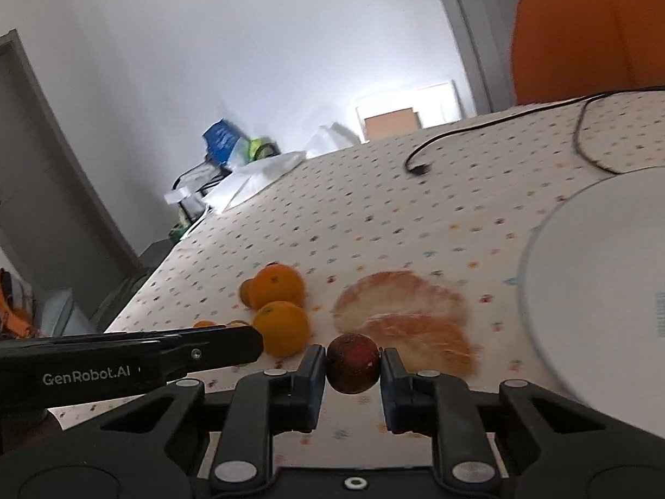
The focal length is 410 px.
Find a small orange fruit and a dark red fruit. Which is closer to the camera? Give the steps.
Small orange fruit: pixel (282, 324), depth ≈ 25.7 cm
Dark red fruit: pixel (351, 356), depth ≈ 12.5 cm
Depths: 12.5 < 25.7
Answer: dark red fruit
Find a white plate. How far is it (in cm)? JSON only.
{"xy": [650, 285], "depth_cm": 18.9}
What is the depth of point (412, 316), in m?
0.229
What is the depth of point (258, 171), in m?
0.576
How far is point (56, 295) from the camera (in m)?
1.384
